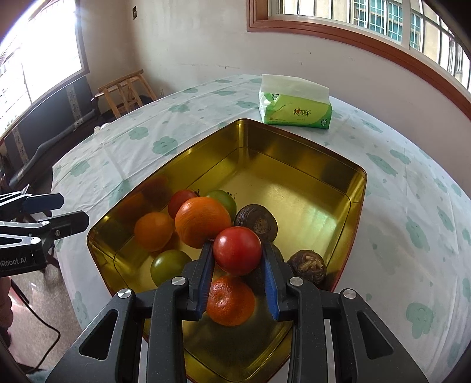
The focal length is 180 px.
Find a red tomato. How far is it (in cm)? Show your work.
Pixel: (238, 246)
Endpoints: (237, 226), (237, 275)
Span in pixels = 275 − 226 = 49 px
Actual span ≈ 3.0 cm
Depth = focal length × actual span / span in pixels = 180 × 3.0 / 49 = 11.0 cm
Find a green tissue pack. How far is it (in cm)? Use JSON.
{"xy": [296, 101], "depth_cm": 27.3}
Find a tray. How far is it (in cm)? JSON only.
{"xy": [313, 190], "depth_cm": 20.7}
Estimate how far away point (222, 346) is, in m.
0.109
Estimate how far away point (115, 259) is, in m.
0.153
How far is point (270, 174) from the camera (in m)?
0.225
